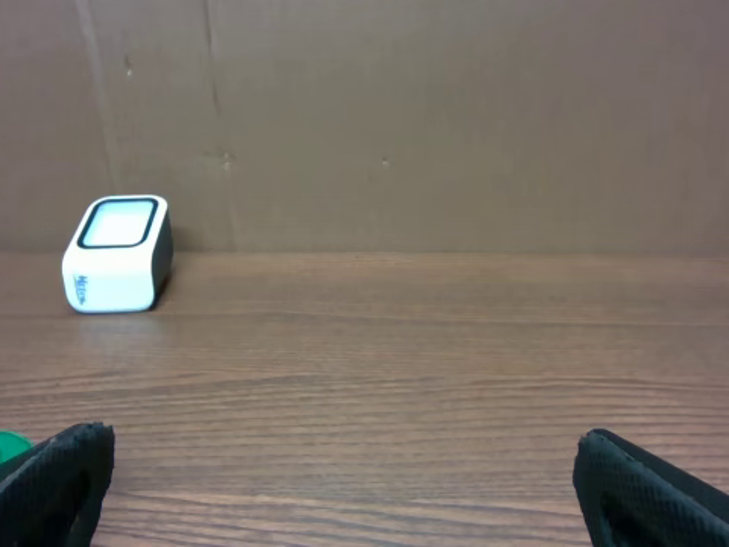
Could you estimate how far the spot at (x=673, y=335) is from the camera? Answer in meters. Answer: 0.467 m
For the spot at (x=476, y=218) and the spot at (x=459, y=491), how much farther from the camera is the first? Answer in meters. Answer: 0.308 m
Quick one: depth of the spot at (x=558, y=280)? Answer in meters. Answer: 0.564 m
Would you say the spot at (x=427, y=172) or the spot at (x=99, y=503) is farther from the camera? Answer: the spot at (x=427, y=172)
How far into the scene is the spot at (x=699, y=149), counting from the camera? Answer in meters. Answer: 0.572 m
